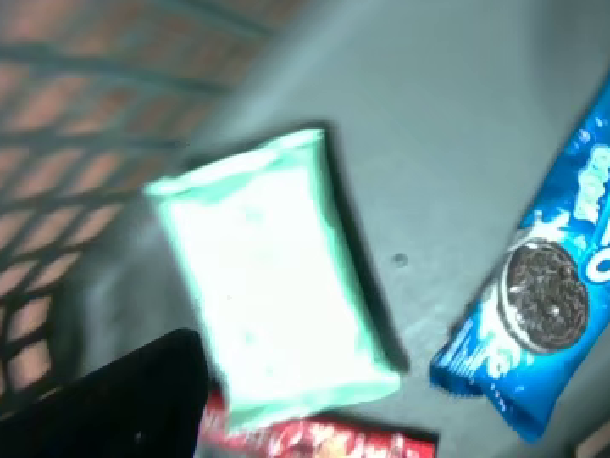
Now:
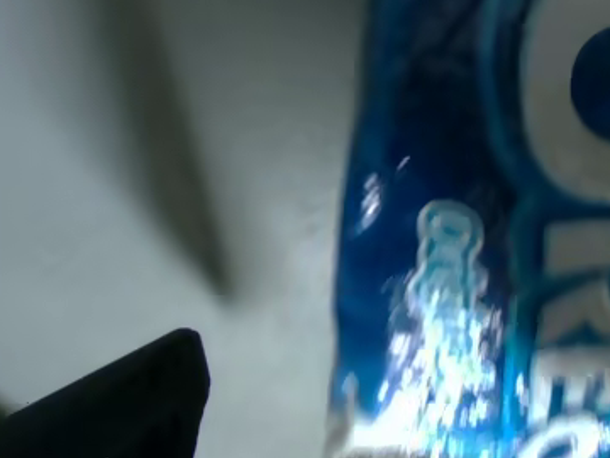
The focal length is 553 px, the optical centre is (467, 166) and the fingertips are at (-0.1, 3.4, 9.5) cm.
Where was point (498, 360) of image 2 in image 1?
[600, 210]
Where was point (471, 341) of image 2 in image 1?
[594, 200]
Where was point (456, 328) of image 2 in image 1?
[591, 193]
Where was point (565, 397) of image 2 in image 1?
out of view
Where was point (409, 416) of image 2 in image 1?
[557, 229]
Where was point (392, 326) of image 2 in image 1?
[568, 188]
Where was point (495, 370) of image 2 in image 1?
[598, 214]
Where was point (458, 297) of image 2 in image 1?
[596, 182]
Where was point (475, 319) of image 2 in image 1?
[598, 191]
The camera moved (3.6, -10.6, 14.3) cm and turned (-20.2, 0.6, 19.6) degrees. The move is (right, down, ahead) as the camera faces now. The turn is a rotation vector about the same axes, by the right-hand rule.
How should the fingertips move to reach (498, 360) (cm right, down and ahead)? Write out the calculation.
In image 1: (600, 210)
Lens distortion: small
With the camera's turn undone = (600, 210) rotated by (20.2, -0.6, -19.6) degrees = (573, -35)
Shift in y = -35 − 360 = -395 px
Pixels from centre = -35 − 166 = -201 px
Depth = (focal length × move down − pixels from centre × move ahead) / shift = (553 × (-10.6) − (-201) × 14.3) / (-395) = (-5861.8 − (-2874.3)) / (-395) = -2987.5 / (-395) = 7.6 cm
Right of the camera = (x − centre x) × depth / focal length = (498 − 467) × 7.6 / 553 = 0.4 cm
Down from the camera = (y − centre y) × depth / focal length = (360 − 166) × 7.6 / 553 = 2.7 cm
From the fingertips = (right, down, depth) − fingertips = (0.4, 2.7, 7.6) − (-0.1, 3.4, 9.5) = (0.5, -0.7, -1.9) cm
Between the fingers? maybe
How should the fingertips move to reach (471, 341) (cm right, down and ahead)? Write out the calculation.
In image 1: (594, 200)
Lens distortion: small
With the camera's turn undone = (594, 200) rotated by (20.2, -0.6, -19.6) degrees = (565, -43)
Shift in y = -43 − 341 = -384 px
Pixels from centre = -43 − 166 = -209 px
Depth = (focal length × move down − pixels from centre × move ahead) / shift = (553 × (-10.6) − (-209) × 14.3) / (-384) = (-5861.8 − (-2988.7)) / (-384) = -2873.1 / (-384) = 7.5 cm
Right of the camera = (x − centre x) × depth / focal length = (471 − 467) × 7.5 / 553 = 0.1 cm
Down from the camera = (y − centre y) × depth / focal length = (341 − 166) × 7.5 / 553 = 2.4 cm
From the fingertips = (right, down, depth) − fingertips = (0.1, 2.4, 7.5) − (-0.1, 3.4, 9.5) = (0.2, -1.0, -2.0) cm
Between the fingers? maybe
